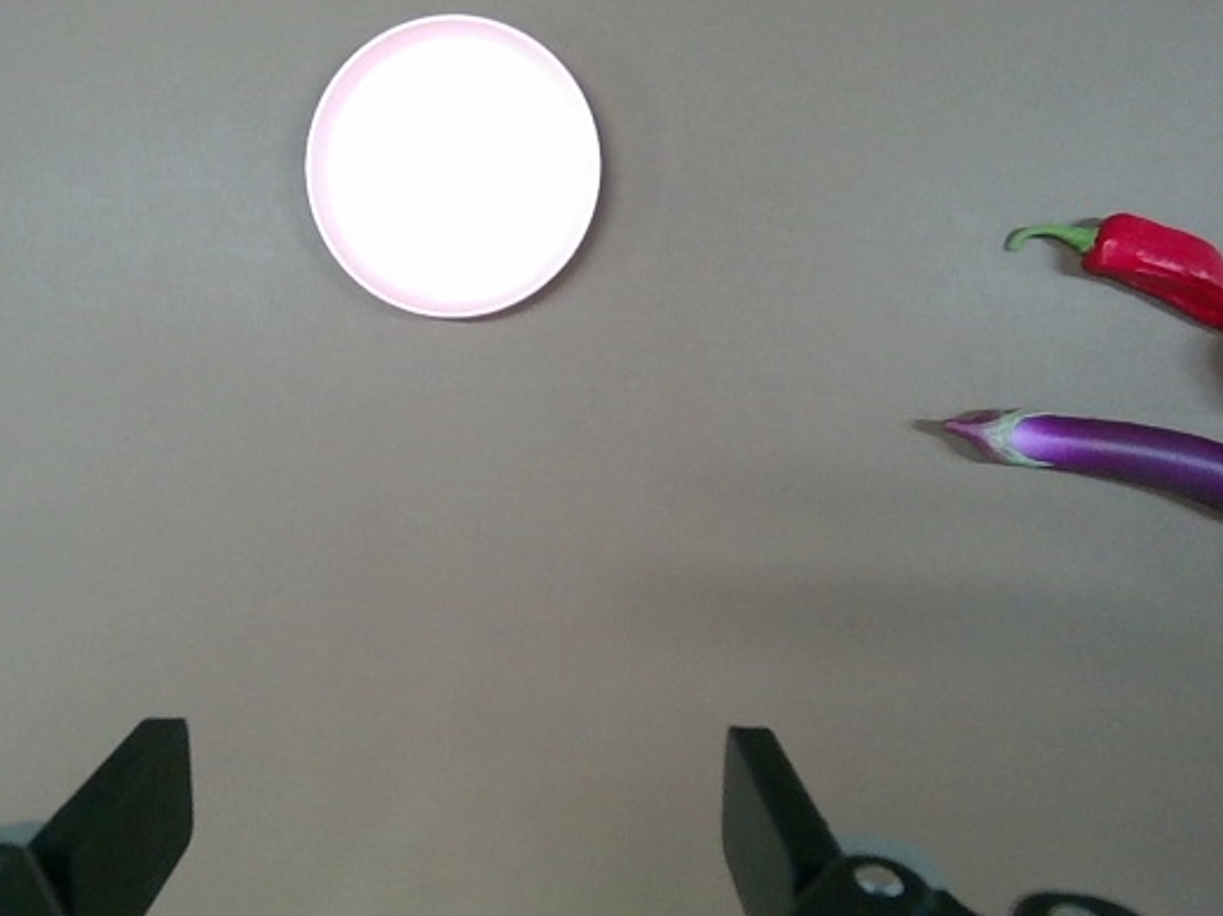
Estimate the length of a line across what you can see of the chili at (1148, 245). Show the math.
Real size ≈ 4.2 cm
Edges: (1133, 286), (1157, 223)
Size in the image = √((1157 - 1133)² + (286 - 223)²) = 67 px
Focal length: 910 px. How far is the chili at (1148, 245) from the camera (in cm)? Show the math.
Depth = focal length × real size / size in the image = 910 × 4.2 / 67 = 57.0 cm
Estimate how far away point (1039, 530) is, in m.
0.644
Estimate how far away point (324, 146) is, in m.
0.617
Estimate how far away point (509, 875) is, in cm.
69.1
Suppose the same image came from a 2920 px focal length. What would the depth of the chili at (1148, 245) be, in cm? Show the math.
Depth = focal length × real size / size in the image = 2920 × 4.2 / 67 = 183.0 cm
